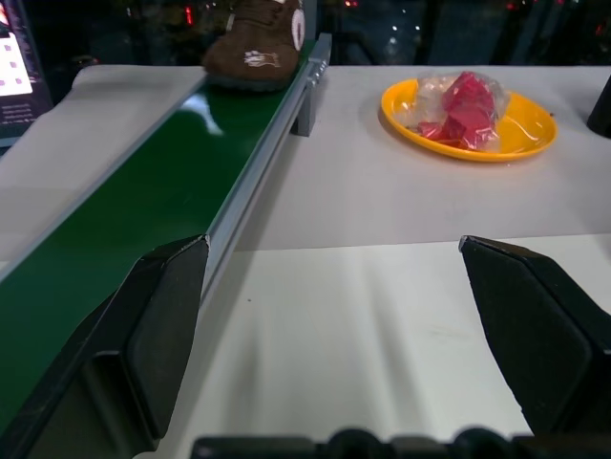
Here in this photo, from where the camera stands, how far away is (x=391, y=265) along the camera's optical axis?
271 mm

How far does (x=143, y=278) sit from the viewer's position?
0.235 feet

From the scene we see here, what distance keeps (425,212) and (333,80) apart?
0.915 feet

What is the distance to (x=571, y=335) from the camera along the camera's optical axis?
0.063m

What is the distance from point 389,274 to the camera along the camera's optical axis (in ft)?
0.865

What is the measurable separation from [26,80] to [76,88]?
95mm

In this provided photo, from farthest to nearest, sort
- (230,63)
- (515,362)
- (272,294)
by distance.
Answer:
(230,63)
(272,294)
(515,362)

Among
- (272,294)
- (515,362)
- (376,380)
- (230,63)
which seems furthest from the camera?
(230,63)

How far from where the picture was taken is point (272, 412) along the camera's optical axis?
19.0 cm

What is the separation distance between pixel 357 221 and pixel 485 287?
216mm

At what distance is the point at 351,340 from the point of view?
223 mm

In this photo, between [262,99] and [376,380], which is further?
[262,99]

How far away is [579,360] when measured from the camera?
0.201 feet

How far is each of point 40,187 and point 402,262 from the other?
0.994 ft

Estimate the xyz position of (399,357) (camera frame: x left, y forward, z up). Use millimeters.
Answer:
(-54, 216, -73)

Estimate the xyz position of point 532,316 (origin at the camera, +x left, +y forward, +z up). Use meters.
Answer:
(-0.044, 0.073, -0.017)

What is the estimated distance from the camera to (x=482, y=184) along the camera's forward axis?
0.356m

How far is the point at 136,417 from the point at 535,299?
0.253ft

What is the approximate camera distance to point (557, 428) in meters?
0.067

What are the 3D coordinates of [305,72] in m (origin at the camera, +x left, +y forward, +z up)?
(0.001, 0.375, 0.159)

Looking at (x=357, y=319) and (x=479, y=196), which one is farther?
(x=479, y=196)

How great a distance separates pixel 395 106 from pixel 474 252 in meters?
0.382

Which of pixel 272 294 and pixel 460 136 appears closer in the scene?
pixel 272 294
